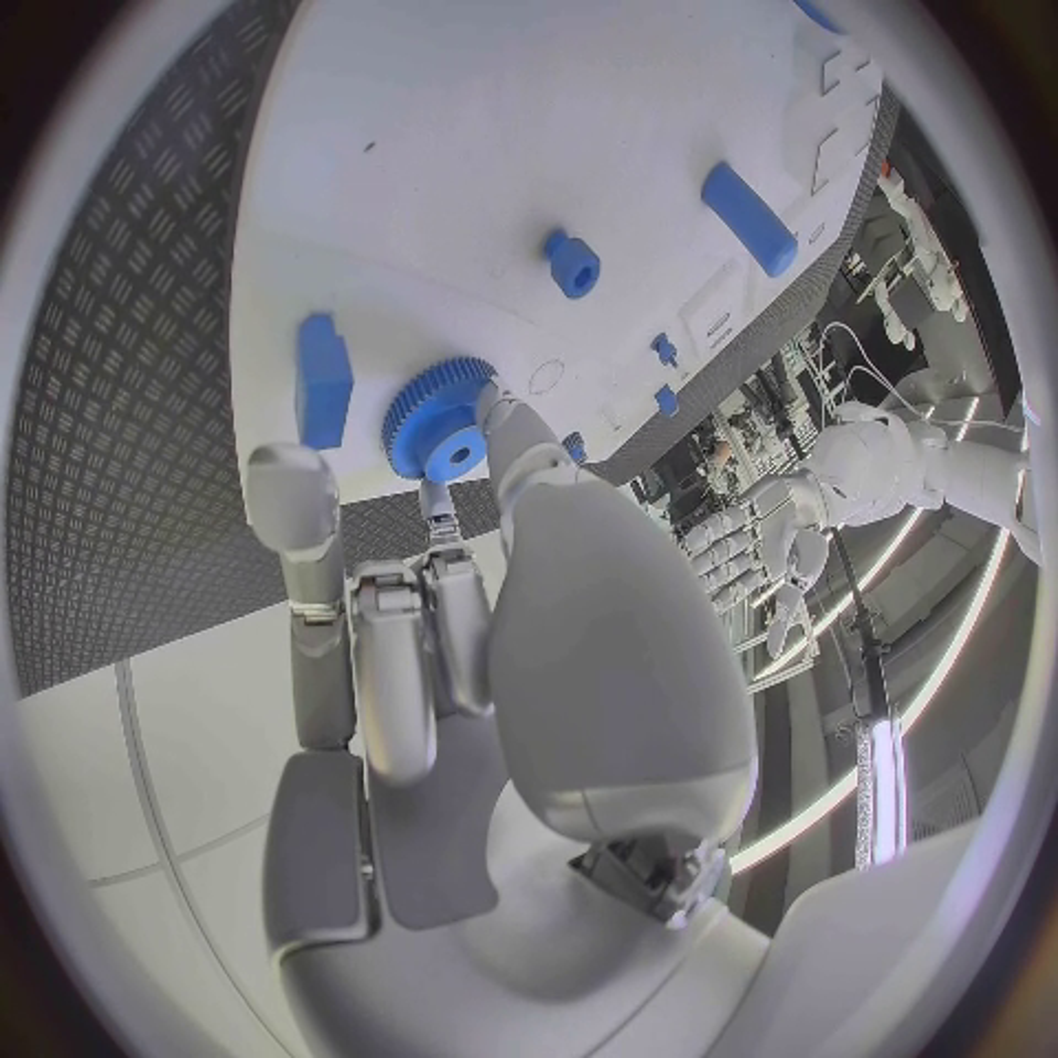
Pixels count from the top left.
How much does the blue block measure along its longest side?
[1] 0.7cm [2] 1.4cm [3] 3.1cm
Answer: 3
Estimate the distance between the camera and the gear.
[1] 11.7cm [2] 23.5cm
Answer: 1
